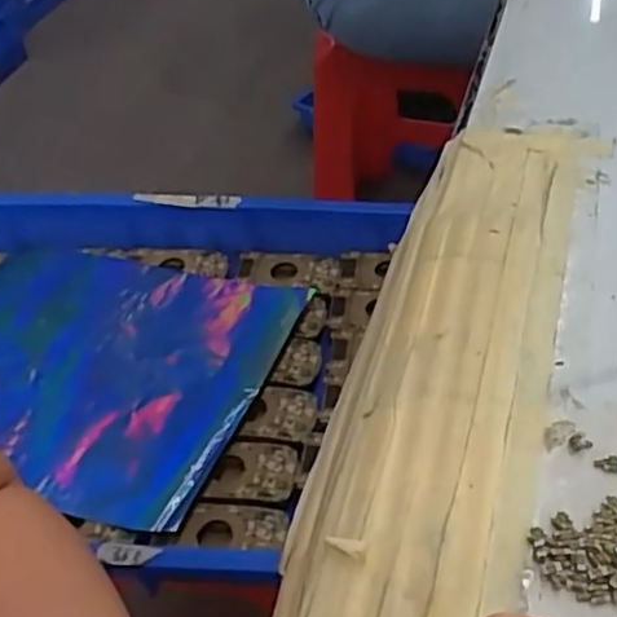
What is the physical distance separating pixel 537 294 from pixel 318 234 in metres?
0.454

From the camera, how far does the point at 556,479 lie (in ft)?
0.798

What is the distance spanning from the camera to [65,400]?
0.657 meters

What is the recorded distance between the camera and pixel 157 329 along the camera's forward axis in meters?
0.715

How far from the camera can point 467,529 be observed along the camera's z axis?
22.7 centimetres

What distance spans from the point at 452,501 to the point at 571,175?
0.193 m

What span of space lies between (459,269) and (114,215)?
531 millimetres

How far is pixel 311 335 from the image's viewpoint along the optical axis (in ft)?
2.229

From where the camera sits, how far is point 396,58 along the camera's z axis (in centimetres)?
101.9

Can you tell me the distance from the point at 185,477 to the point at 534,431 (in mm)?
384

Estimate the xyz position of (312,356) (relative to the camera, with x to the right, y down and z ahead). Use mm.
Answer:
(6, 43, 661)

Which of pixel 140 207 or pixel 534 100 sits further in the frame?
pixel 140 207

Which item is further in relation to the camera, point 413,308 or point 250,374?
point 250,374

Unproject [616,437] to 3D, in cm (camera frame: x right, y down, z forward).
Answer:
(10.8, 4.5, 25.1)

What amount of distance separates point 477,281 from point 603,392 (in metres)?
0.068

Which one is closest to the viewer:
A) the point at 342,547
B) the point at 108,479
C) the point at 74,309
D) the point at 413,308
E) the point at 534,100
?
the point at 342,547

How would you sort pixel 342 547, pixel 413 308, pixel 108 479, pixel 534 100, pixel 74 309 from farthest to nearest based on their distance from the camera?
pixel 74 309, pixel 108 479, pixel 534 100, pixel 413 308, pixel 342 547

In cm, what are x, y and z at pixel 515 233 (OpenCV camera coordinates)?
(9.1, -3.2, 32.4)

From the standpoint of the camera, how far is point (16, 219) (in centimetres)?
79.7

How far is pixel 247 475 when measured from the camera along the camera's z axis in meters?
0.584

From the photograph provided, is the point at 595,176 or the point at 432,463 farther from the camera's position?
the point at 595,176

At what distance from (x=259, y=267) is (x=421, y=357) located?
0.471 metres

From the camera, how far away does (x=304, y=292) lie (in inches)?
27.41
